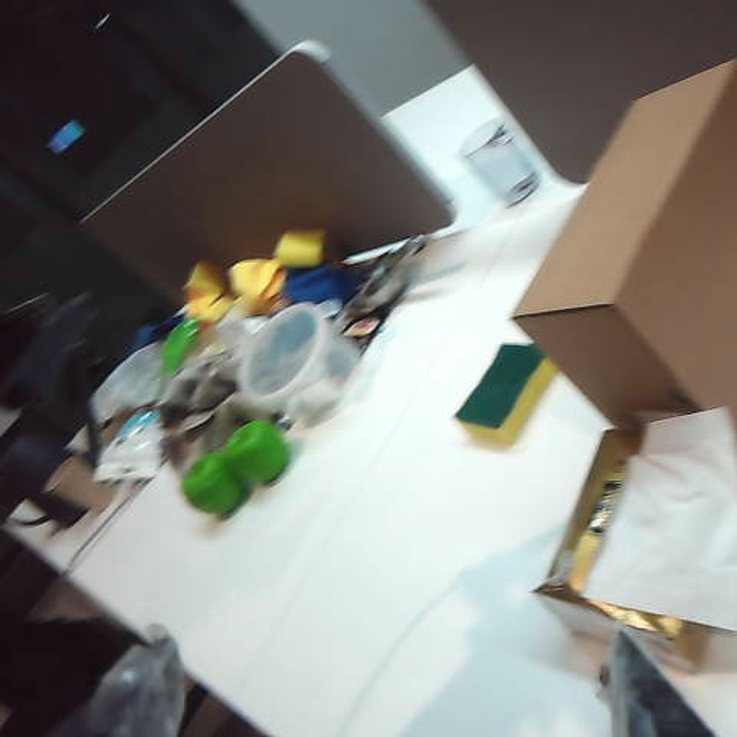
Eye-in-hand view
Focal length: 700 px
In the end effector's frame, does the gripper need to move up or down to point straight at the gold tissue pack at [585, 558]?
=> down
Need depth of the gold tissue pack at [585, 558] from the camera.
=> 0.442 m
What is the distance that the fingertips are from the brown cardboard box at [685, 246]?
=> 0.395 m
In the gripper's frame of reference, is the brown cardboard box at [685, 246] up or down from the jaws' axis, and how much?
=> 0.085 m down
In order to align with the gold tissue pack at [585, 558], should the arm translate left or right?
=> right
